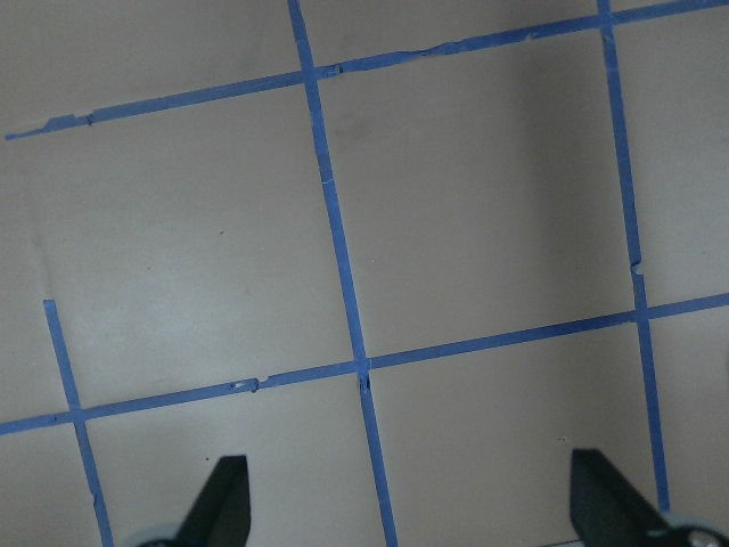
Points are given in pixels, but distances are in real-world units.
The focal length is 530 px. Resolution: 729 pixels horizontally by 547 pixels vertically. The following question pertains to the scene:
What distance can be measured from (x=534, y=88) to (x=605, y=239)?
5.37 inches

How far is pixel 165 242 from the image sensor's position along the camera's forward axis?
0.437 m

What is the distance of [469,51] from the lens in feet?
1.378

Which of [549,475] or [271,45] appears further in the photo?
[549,475]

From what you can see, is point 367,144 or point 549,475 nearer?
point 367,144

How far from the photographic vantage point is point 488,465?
46.0cm

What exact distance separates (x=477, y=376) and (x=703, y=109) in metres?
0.284

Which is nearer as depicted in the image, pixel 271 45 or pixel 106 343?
pixel 271 45

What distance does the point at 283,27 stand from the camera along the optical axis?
0.418m

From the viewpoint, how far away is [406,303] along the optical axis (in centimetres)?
44.3

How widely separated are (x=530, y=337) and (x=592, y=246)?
9.1 cm

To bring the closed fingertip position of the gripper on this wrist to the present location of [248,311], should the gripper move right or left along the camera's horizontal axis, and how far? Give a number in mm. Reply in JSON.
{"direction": "left", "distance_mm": 110}

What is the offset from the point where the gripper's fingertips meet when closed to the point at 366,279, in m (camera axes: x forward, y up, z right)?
(0.281, 0.053, -0.012)

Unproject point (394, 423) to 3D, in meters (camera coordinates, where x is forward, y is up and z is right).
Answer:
(0.455, -0.129, 0.024)

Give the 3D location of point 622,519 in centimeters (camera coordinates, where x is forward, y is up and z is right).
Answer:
(11.5, -5.3, 5.6)

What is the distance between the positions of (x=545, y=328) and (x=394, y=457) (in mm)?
170

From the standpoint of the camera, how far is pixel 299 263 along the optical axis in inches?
17.29

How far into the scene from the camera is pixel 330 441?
0.457 meters

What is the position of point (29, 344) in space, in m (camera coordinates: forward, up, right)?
(0.446, -0.060, -0.285)

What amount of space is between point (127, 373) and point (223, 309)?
0.100 m

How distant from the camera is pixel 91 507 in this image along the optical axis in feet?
1.518

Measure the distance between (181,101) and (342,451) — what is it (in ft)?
1.049

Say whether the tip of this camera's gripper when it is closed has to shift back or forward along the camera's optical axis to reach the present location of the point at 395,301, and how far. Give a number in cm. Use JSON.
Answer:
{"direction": "forward", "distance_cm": 28.3}

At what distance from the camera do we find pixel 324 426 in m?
0.455

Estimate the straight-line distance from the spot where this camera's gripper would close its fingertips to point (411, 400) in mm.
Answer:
299
